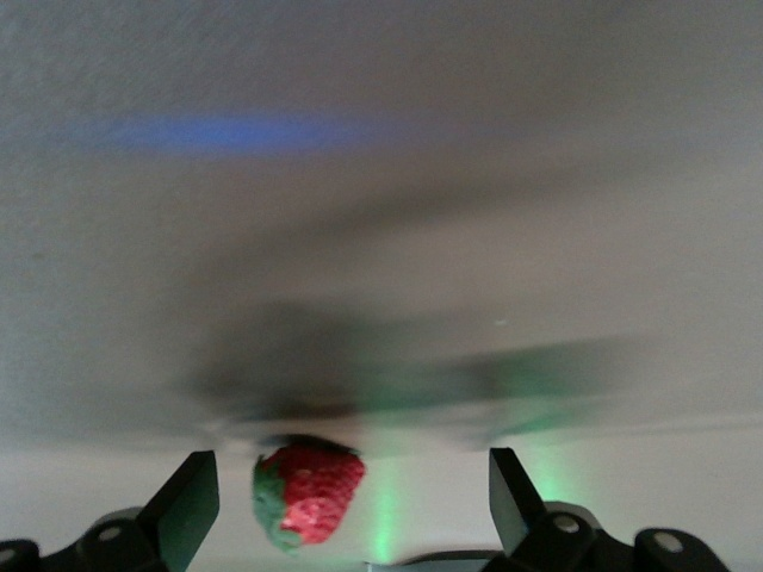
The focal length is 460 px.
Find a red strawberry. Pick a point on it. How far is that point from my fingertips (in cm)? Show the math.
Where the fingertips would meet: at (354, 455), depth ≈ 16.4 cm
Red strawberry: at (305, 483), depth ≈ 14.0 cm
Ahead = object depth - fingertip depth = 14.0 - 16.4 = -2.4 cm
Right of the fingertips ≈ -1.3 cm
Down from the fingertips ≈ 0.0 cm
Distance = √(ahead² + right² + down²) = √((-2.4)² + (-1.3)² + 0.0²) = 2.7 cm
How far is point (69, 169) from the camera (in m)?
0.06
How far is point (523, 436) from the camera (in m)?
0.15
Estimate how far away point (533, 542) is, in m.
0.10
